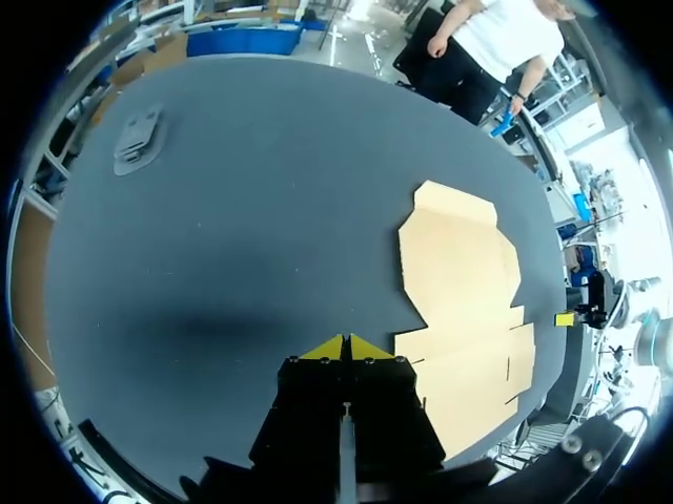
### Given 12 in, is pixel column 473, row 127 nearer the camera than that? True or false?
false

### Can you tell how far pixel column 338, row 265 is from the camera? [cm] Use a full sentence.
The depth of pixel column 338, row 265 is 21.1 cm.

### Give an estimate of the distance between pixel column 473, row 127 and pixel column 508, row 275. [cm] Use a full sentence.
Between pixel column 473, row 127 and pixel column 508, row 275, the distance is 35.6 cm.

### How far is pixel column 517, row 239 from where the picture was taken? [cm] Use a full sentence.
Seen from the camera, pixel column 517, row 239 lies at a depth of 34.7 cm.

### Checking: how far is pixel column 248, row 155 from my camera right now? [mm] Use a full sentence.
In this image, the depth of pixel column 248, row 155 is roughly 204 mm.

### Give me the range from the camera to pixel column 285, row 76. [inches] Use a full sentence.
Pixel column 285, row 76 has a depth from the camera of 9.8 in.

